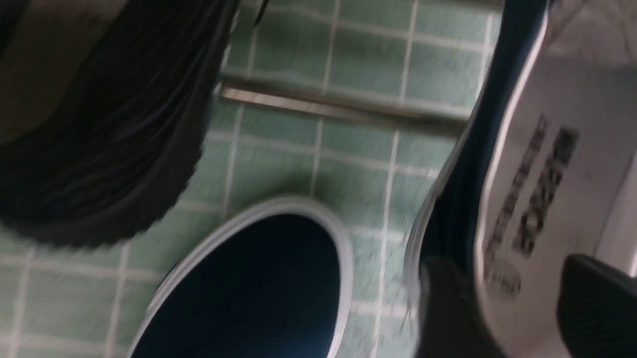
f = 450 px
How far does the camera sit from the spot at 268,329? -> Looks like 240 mm.
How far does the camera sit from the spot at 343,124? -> Looks like 269 mm.
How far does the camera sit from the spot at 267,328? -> Looks like 240 mm.
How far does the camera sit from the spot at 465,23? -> Looks like 281 mm.
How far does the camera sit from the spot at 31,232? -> Looks like 158 mm.
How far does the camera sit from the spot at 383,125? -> Looks like 271 mm.
